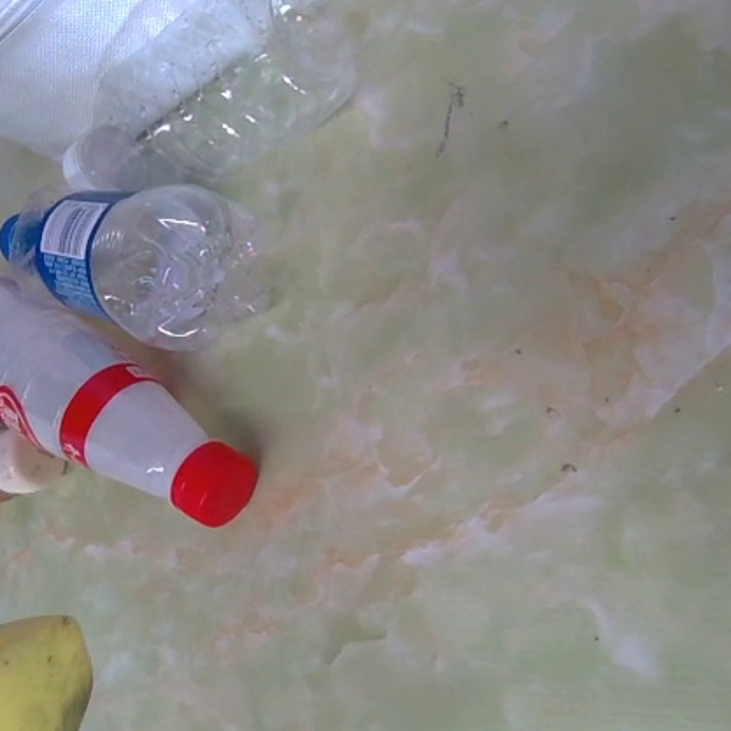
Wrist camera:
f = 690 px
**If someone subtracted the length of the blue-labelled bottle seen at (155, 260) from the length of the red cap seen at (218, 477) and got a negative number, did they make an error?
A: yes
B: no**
B

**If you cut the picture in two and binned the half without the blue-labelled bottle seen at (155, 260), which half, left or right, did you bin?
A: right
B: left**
A

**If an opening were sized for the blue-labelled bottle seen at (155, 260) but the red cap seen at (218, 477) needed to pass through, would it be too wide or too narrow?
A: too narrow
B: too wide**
B

